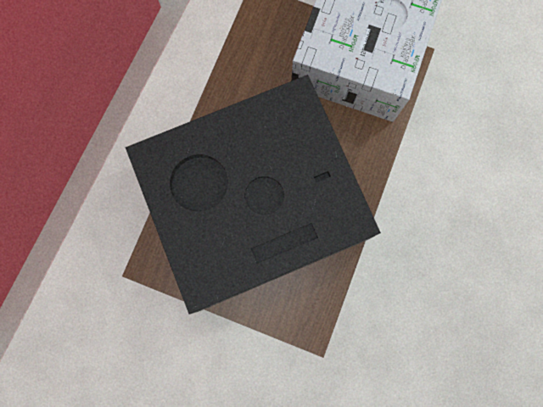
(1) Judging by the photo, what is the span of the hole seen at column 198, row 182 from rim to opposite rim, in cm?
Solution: 5.1
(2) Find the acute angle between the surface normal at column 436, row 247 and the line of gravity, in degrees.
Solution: 0
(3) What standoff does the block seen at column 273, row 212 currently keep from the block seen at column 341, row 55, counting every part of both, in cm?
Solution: 0.4
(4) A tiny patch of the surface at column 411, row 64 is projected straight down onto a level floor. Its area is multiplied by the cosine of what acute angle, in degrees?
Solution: 0
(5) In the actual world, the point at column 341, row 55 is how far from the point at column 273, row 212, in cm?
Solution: 15.2
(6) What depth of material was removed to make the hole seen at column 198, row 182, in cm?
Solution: 1.0
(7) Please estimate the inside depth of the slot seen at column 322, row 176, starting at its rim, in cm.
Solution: 0.8
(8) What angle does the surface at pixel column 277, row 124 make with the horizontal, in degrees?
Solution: 0
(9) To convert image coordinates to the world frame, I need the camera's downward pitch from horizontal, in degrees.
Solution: 80
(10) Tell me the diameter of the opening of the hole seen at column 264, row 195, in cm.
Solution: 3.4
